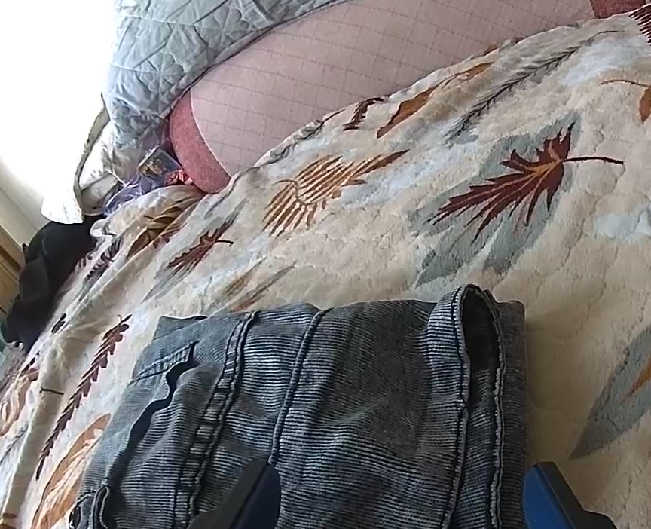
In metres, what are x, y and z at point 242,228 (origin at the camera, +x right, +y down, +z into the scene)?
(-0.091, -0.041, 0.509)

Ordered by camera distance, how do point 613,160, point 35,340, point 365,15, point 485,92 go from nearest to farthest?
point 613,160, point 485,92, point 365,15, point 35,340

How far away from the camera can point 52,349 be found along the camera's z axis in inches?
20.97

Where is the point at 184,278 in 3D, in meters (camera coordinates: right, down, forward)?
(-0.158, 0.011, 0.504)

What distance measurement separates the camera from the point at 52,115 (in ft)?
3.517

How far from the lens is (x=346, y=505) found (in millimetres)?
134

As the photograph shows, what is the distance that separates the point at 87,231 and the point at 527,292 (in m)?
0.951

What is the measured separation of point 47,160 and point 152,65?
699mm

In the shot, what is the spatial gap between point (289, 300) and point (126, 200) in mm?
660

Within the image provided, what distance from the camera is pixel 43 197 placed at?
1258mm

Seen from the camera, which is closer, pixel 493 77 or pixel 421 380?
pixel 421 380

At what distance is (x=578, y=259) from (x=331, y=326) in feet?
0.411

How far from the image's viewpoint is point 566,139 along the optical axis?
285 mm

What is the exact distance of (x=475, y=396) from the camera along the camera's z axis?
0.152 metres

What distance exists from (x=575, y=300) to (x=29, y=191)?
4.986 ft

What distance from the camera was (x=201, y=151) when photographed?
0.769m

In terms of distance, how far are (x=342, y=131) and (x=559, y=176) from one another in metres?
0.341

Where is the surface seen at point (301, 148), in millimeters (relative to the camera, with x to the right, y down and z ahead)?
(-37, -162, 632)

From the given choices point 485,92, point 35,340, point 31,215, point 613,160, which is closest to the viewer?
point 613,160

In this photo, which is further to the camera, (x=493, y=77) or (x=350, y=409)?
(x=493, y=77)

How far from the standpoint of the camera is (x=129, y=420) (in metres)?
0.236

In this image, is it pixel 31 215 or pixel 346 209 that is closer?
pixel 346 209

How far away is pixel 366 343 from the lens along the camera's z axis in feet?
0.574
